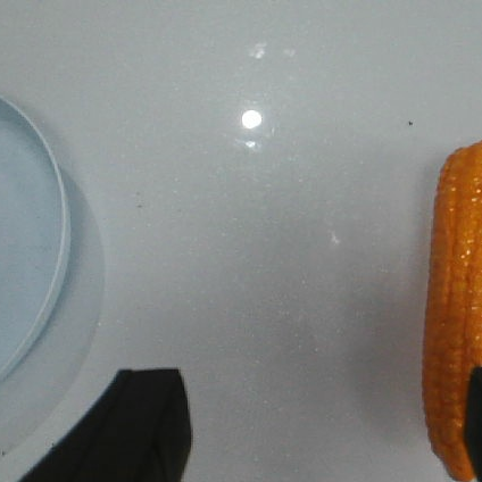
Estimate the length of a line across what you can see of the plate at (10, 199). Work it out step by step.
Real size ≈ 13.5 cm
Edge pixels: (11, 105), (11, 370)
Size in pixels = 370 - 105 = 265 px
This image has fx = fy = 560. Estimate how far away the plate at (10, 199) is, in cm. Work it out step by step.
Depth = focal length × real size / size in pixels = 560 × 13.5 / 265 = 28.5 cm
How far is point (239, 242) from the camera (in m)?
0.272
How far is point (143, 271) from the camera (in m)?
0.273
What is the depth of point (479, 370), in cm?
10.7
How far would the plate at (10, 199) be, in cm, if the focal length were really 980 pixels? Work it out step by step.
Depth = focal length × real size / size in pixels = 980 × 13.5 / 265 = 49.9 cm
